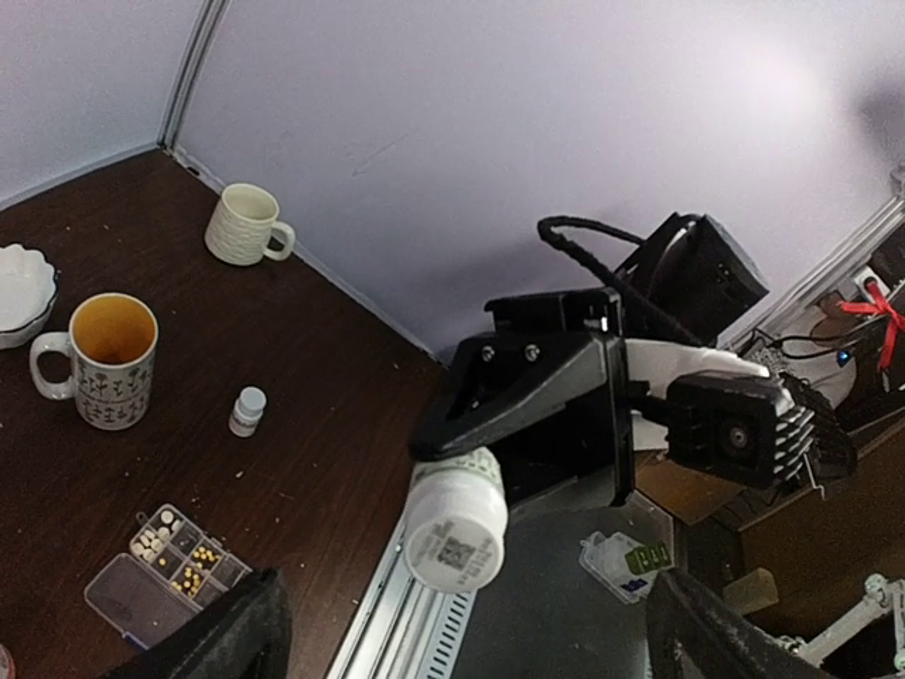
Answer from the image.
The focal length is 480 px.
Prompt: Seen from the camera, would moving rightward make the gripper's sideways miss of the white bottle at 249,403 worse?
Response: yes

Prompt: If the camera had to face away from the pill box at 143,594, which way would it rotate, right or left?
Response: right

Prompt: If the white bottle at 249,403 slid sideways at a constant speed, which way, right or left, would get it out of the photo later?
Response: right

